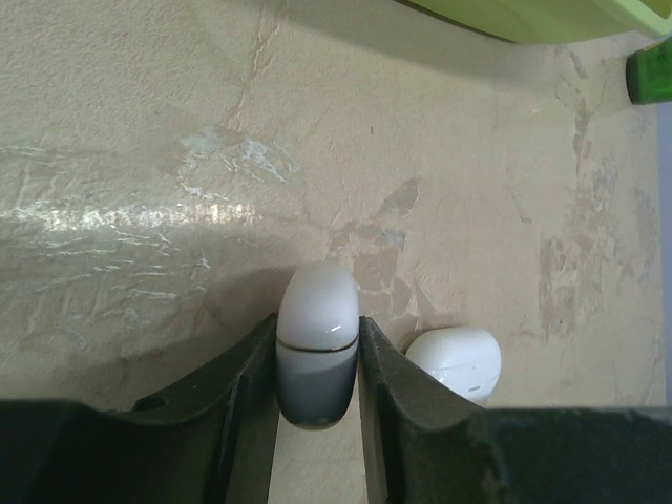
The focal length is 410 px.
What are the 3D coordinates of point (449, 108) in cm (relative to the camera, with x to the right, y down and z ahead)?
(6.0, -8.1, 22.6)

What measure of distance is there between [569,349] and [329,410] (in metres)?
0.304

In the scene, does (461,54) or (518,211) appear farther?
(518,211)

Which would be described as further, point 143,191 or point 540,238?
point 540,238

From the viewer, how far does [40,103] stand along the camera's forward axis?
10.5 centimetres

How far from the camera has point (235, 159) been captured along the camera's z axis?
142 mm

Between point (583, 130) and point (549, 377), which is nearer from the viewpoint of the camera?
point (549, 377)

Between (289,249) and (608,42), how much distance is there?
444 millimetres

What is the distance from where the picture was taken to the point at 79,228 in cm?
11.1

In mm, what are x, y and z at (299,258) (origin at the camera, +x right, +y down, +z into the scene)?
(-17, 1, 159)

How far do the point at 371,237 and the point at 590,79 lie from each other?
33.0 centimetres

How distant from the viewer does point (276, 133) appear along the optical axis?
0.502 feet

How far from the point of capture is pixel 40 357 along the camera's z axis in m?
0.105

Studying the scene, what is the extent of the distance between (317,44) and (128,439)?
0.163 metres

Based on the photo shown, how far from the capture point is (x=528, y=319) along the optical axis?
0.289 meters

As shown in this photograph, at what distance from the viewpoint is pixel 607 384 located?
1.320 ft

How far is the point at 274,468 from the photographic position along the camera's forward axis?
15.1 centimetres

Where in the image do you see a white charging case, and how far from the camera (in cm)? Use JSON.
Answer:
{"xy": [316, 337], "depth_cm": 10.1}
